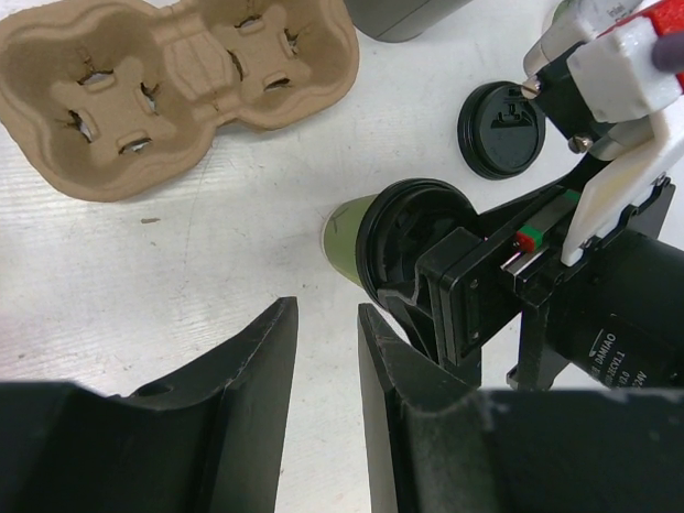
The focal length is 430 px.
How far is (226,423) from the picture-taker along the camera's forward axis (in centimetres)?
6.2

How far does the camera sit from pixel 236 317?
34.1cm

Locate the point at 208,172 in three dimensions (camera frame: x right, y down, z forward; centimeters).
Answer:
(-9.9, -6.2, 32.0)

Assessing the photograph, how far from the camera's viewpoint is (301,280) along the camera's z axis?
14.09 inches

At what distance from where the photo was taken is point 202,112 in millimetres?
269

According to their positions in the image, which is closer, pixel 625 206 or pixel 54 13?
pixel 625 206

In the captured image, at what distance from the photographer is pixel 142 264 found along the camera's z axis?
31.1 centimetres

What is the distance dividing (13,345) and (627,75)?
356 mm

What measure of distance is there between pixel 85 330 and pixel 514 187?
39.6 centimetres

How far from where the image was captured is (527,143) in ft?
1.333

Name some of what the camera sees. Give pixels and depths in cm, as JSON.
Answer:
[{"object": "carrier", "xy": [171, 85], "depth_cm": 25.7}]

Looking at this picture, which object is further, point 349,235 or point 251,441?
point 349,235

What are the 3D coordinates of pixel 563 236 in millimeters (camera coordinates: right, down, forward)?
(73, -7, 141)

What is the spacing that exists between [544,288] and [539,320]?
1.6 centimetres

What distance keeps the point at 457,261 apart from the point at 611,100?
60 millimetres

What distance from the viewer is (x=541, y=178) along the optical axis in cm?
44.4

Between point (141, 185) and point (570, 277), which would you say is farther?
point (141, 185)

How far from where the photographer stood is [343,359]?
1.253 feet
